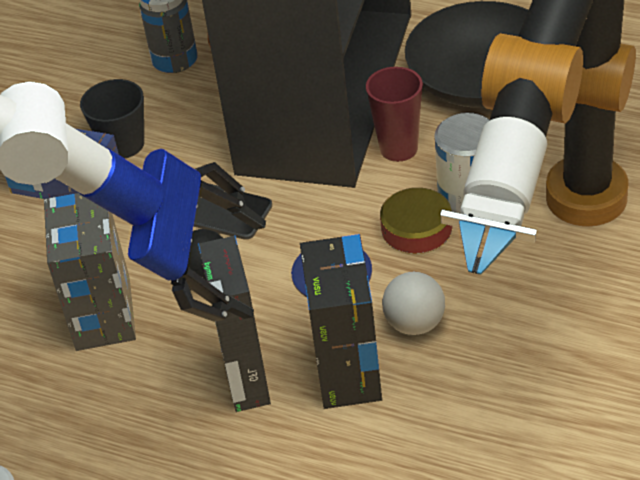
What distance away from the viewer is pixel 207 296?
1.354 metres

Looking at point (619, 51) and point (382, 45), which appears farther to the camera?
point (382, 45)

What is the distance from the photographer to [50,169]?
3.965 feet

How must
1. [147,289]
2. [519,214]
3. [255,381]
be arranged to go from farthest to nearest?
1. [147,289]
2. [255,381]
3. [519,214]

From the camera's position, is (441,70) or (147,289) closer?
(147,289)

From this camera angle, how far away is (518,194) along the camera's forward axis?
138.4cm

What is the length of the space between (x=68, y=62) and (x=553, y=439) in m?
0.912

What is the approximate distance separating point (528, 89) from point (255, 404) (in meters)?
0.472

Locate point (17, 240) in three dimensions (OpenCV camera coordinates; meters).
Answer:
(-0.373, 0.001, 1.876)

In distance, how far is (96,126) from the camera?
191.4 centimetres

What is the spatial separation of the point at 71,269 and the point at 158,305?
16.0 cm

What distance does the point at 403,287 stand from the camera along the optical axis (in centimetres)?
166.8

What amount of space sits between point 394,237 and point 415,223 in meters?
0.030

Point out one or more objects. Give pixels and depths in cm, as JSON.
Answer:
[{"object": "cup", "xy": [396, 111], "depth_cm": 183.8}]

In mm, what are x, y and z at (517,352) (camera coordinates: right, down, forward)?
(218, 124, 1678)

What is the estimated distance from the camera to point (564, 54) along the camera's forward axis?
1440mm

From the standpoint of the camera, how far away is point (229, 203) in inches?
54.83

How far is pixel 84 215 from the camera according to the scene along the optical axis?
1677 millimetres
